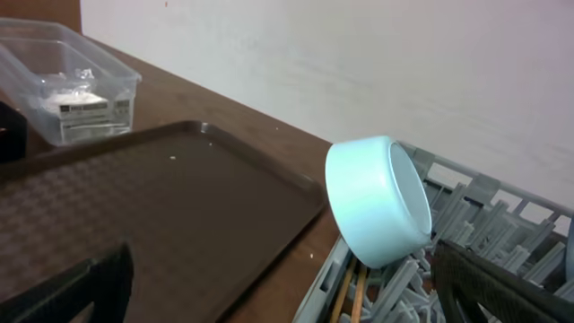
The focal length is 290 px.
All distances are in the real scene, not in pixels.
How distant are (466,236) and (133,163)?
48.9 centimetres

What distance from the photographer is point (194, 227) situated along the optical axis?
1.095 feet

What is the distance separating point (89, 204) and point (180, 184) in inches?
4.18

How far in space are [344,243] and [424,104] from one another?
0.413m

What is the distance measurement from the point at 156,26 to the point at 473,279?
881mm

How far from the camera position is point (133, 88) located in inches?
16.80

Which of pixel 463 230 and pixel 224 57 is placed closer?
pixel 463 230

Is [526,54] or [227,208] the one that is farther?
[526,54]

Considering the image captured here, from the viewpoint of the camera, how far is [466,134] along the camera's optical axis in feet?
1.713

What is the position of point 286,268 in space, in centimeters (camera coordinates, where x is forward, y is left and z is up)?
(31.8, -0.3, -11.9)

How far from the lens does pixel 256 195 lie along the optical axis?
0.416 meters

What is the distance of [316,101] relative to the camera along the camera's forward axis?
63.3cm

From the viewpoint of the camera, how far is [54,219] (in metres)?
0.294

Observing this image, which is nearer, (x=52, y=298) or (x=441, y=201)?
(x=52, y=298)

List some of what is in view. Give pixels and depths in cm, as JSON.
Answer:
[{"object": "wrapper", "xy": [81, 102], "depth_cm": 38.1}]

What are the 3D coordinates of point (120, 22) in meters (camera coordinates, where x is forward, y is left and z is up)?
(0.822, 0.466, 0.391)

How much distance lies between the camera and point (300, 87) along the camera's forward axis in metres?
0.639

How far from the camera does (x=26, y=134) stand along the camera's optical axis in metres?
0.357
